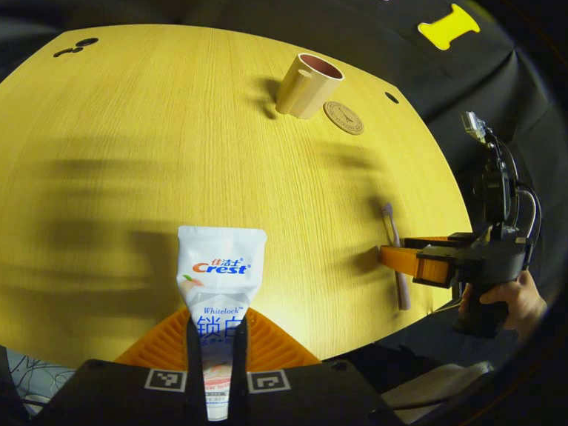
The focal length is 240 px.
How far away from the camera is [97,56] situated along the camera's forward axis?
0.786 feet

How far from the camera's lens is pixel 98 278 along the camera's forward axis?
159 millimetres

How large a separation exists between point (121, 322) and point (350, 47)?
83.5 centimetres

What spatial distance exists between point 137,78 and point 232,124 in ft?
0.603

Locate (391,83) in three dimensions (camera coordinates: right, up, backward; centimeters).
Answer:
(43.5, 51.2, -68.5)

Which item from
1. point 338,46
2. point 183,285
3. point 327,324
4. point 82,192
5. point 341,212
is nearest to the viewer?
point 183,285

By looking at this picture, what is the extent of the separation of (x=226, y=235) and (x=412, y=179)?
454 mm

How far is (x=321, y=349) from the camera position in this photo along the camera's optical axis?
0.232 meters

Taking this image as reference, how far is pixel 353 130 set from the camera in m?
0.409

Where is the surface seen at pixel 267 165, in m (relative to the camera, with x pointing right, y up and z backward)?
(-0.019, 0.067, -0.290)

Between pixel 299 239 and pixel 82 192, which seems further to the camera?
pixel 299 239

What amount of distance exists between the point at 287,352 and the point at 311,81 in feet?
1.115

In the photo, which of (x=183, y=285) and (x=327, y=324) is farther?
(x=327, y=324)

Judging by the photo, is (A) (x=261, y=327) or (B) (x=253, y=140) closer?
(A) (x=261, y=327)

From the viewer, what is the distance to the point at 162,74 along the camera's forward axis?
0.281 metres

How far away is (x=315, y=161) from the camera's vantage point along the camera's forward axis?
0.330 m

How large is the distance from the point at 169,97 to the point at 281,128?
6.76 inches

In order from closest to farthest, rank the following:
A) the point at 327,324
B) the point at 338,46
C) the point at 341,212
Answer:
the point at 327,324 → the point at 341,212 → the point at 338,46

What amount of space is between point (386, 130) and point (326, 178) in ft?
0.953

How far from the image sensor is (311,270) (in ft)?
0.859

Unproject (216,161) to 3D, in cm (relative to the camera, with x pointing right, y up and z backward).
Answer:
(-7.6, 6.9, -26.0)

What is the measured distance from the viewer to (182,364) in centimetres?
7.4

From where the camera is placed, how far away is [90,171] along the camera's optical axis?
0.187 metres
